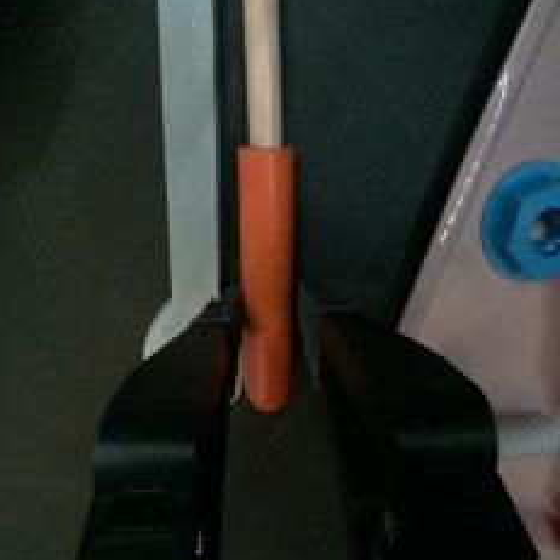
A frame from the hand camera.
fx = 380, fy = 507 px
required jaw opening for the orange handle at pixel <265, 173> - 1.9 centimetres
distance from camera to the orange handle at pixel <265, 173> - 13.3 centimetres
